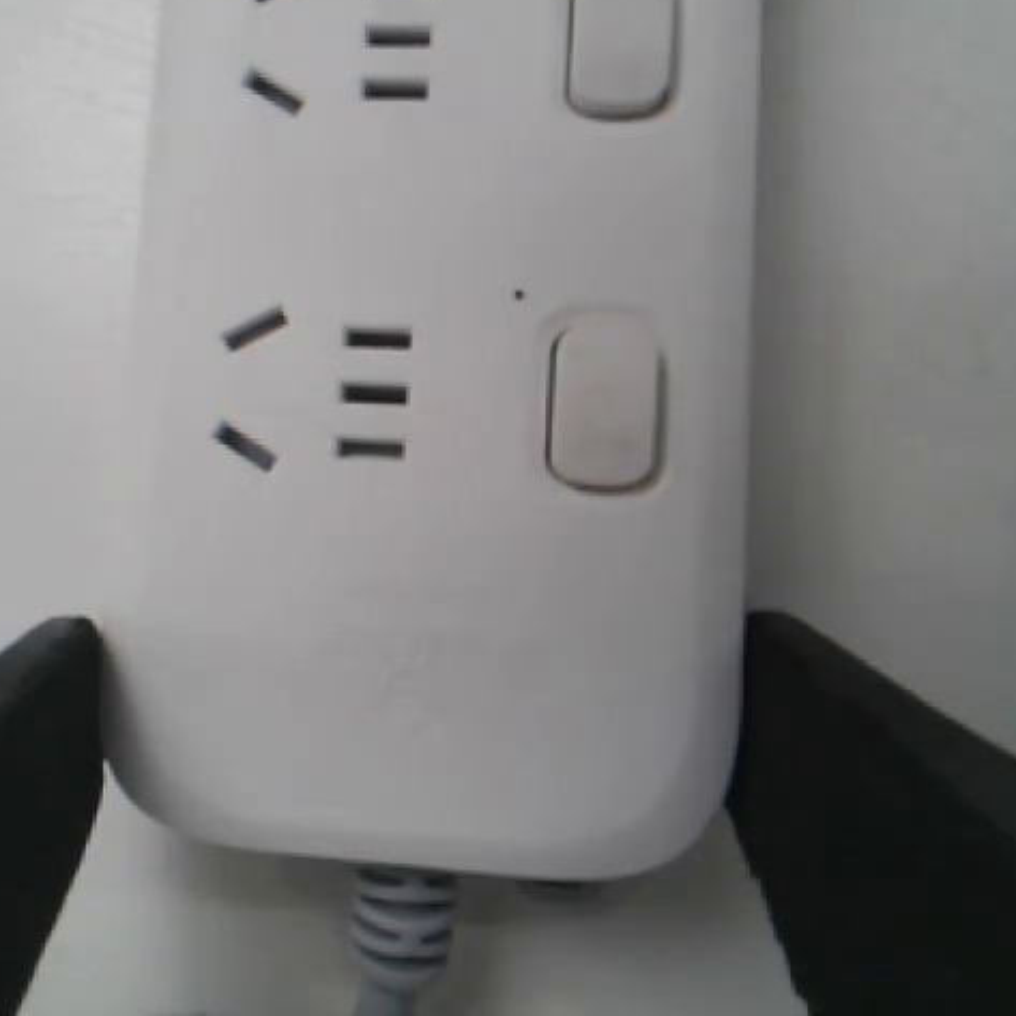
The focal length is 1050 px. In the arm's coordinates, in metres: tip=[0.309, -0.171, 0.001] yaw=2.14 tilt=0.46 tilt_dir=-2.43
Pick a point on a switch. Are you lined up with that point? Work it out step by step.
Switch: pixel (619, 22)
Where the gripper would land: (422, 735)
Offset right in the picture ≈ 0.022 m
Offset up in the picture ≈ 0.081 m
Picture right, in the arm's axes = (cos(yaw), sin(yaw)) = (cos(2.14), sin(2.14)) = (-0.539, 0.842)
Picture up, in the arm's axes = (-sin(yaw), cos(yaw)) = (-0.842, -0.539)
Move = offset right · picture right + offset up · picture up = 0.022 · (-0.539, 0.842) + 0.081 · (-0.842, -0.539) = (-0.080, -0.025) m
Target = tip + move = (0.309, -0.171) + (-0.080, -0.025) = (0.229, -0.196) m
Distance to move = √((-0.080)² + (-0.025)²) = 0.084 m
Lined up (within 0.02 m)? 0.084 ≥ 0.02, so no
